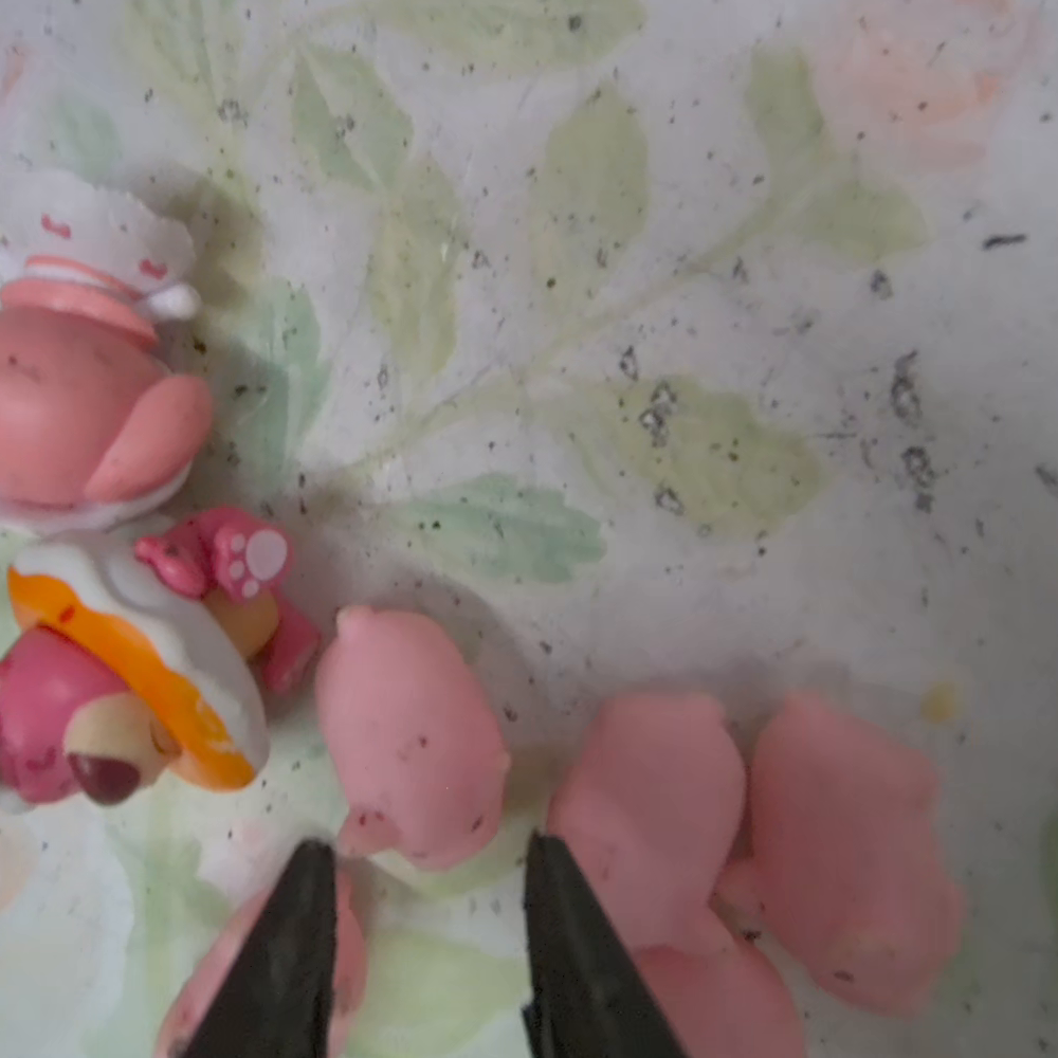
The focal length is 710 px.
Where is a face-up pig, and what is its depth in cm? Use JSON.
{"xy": [407, 719], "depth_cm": 12.8}
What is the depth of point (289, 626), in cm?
14.2
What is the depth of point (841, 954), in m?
0.117
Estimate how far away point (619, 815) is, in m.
0.128
